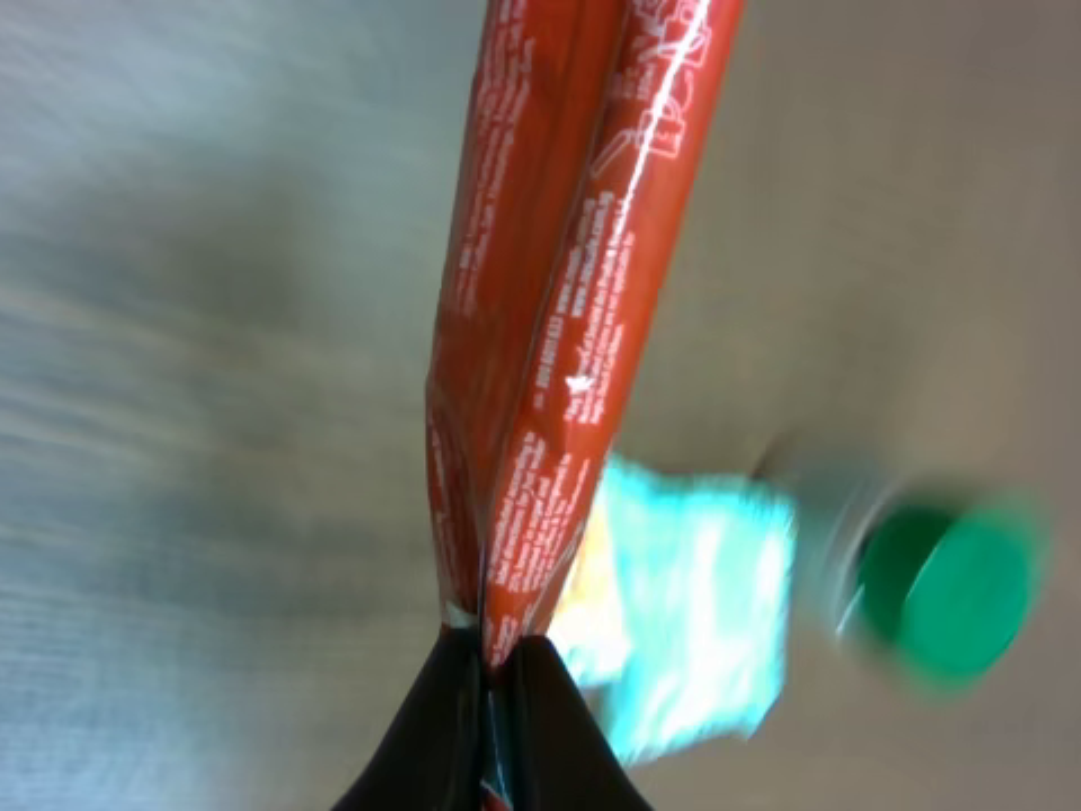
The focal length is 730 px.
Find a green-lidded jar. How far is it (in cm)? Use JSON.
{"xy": [915, 550], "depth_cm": 23.4}
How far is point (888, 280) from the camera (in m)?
0.31
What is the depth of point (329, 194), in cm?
21.8
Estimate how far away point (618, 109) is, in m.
0.07
